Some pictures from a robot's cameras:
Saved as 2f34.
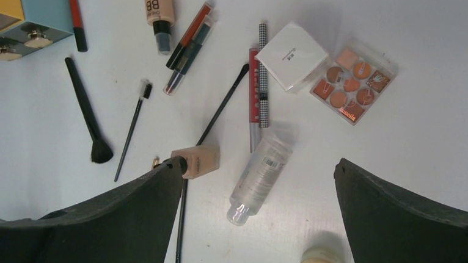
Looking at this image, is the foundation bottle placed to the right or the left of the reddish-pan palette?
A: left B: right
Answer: A
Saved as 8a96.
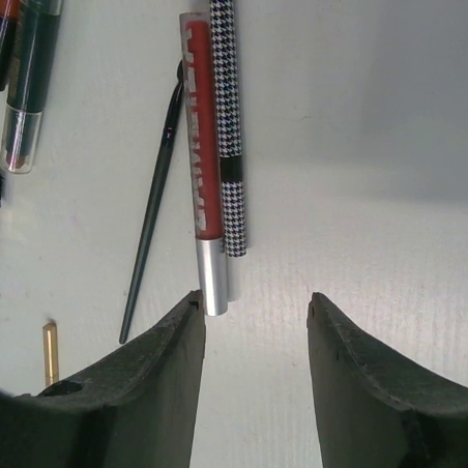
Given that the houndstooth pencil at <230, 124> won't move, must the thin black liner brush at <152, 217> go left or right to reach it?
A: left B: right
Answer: B
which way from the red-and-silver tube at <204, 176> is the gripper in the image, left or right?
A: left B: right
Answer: B
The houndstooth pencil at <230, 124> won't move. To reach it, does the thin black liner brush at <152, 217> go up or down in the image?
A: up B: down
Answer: A
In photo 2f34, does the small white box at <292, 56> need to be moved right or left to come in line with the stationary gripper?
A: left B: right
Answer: A
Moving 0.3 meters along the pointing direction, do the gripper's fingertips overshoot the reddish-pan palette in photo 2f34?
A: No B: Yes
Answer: B
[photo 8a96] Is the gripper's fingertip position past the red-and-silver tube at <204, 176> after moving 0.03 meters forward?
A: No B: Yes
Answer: A
